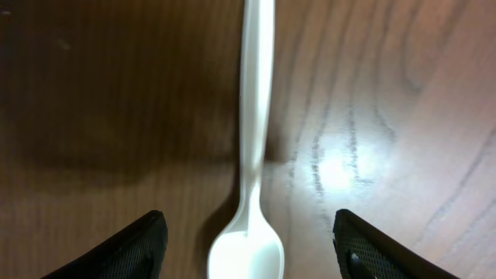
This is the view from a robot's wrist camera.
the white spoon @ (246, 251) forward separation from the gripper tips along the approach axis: 2.0 cm
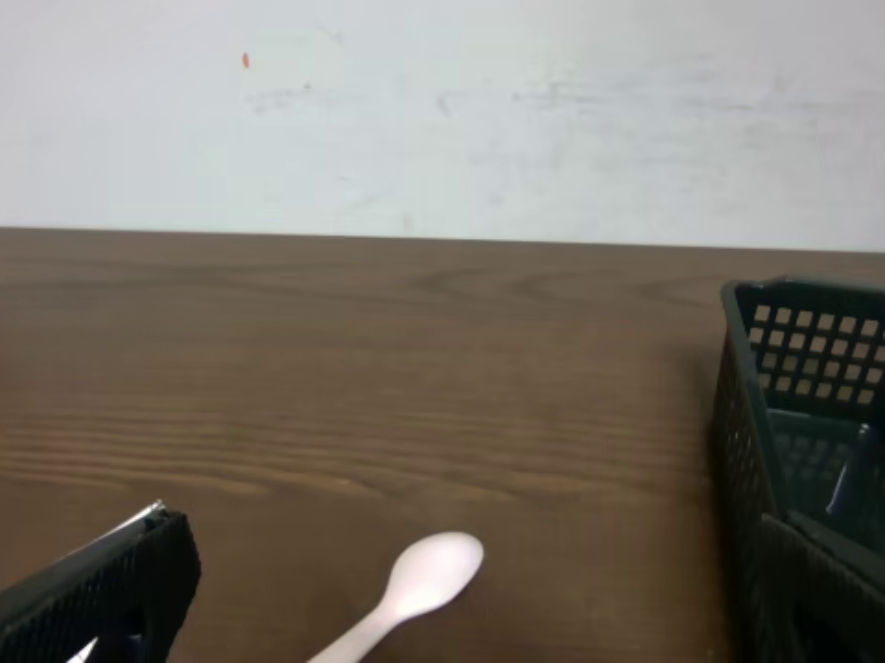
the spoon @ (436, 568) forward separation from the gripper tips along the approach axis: 12.8 cm
